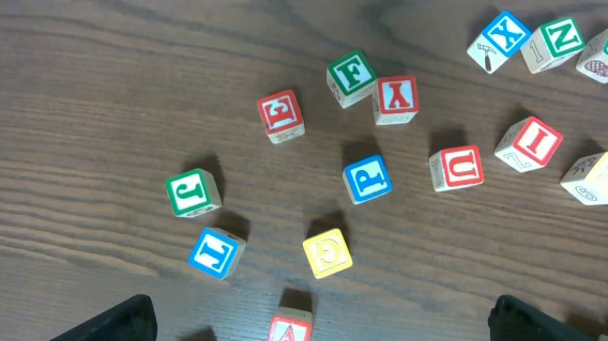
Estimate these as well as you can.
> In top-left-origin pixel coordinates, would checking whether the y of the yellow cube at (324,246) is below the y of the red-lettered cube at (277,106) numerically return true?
no
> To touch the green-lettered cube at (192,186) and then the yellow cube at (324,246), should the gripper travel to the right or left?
right
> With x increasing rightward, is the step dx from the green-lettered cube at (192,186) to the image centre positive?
yes
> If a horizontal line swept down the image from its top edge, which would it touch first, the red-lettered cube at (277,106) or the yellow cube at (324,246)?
the red-lettered cube
